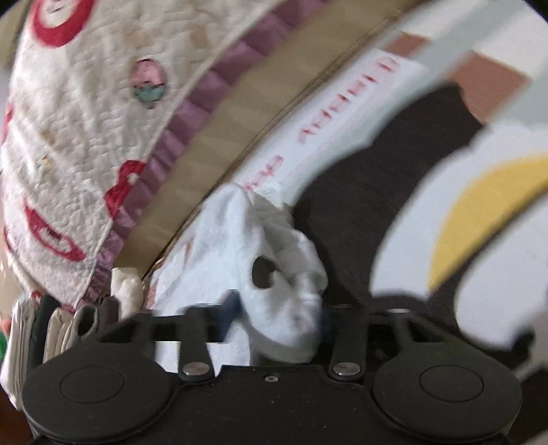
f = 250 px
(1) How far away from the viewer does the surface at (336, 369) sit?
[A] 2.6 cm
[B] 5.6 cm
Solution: B
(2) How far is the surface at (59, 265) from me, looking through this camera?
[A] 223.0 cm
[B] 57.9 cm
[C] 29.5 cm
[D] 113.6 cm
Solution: B
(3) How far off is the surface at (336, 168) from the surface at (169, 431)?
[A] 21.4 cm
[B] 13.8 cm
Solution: A
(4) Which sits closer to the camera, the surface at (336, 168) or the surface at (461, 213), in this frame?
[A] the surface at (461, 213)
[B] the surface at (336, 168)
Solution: A
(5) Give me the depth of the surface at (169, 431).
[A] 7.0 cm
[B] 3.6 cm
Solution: B
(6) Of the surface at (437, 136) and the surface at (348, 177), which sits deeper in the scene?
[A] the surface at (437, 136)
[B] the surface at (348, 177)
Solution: B
